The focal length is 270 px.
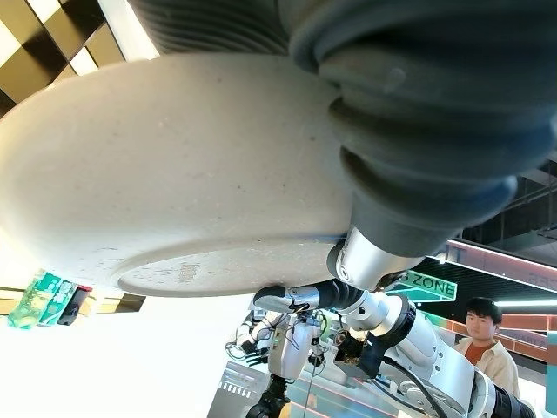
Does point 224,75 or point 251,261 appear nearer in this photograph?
point 224,75

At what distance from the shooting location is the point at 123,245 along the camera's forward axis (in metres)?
0.12

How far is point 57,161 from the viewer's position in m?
0.09

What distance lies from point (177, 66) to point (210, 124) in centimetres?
1.7

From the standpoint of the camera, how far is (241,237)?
0.405 ft

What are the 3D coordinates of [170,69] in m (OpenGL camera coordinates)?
(-0.031, 0.043, -0.075)

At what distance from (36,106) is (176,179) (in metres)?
0.04

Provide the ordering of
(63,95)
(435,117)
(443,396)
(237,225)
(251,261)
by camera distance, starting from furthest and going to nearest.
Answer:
(443,396), (251,261), (237,225), (63,95), (435,117)

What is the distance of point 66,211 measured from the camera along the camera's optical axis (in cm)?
10.2

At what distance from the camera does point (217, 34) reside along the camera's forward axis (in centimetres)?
6.8

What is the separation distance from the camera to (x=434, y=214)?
0.278 feet

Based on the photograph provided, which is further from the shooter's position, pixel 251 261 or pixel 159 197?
pixel 251 261

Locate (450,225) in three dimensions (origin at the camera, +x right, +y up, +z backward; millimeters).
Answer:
(53, 0, -87)

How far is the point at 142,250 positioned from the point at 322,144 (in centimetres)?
9.6

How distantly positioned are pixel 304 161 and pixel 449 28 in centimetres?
5.7

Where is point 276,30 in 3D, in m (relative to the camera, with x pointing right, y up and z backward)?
(-0.002, 0.045, -0.063)

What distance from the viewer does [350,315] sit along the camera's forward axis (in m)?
0.33

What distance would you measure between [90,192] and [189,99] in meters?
0.05

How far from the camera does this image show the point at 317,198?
0.377 ft

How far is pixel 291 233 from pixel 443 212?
0.217ft

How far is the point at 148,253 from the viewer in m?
0.13

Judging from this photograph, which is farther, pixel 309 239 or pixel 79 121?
pixel 309 239

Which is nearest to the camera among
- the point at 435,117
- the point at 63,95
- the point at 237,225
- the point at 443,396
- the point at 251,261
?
the point at 435,117
